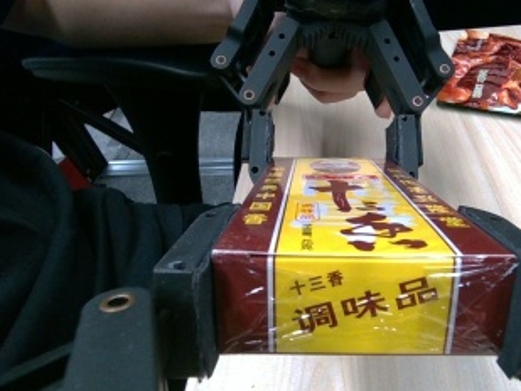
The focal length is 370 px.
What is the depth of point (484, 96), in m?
0.33
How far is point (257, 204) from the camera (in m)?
0.09
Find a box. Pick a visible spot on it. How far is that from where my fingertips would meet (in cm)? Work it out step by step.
Where the fingertips would meet: pixel (340, 223), depth ≈ 11.2 cm
Box: pixel (359, 272), depth ≈ 6.7 cm
Ahead = object depth − fingertip depth = 6.7 − 11.2 = -4.5 cm
Right of the fingertips ≈ 0.0 cm
Down from the fingertips ≈ 0.6 cm
Straight-line distance = √(ahead² + right² + down²) = √((-4.5)² + 0.0² + 0.6²) = 4.5 cm
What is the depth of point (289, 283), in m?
0.07
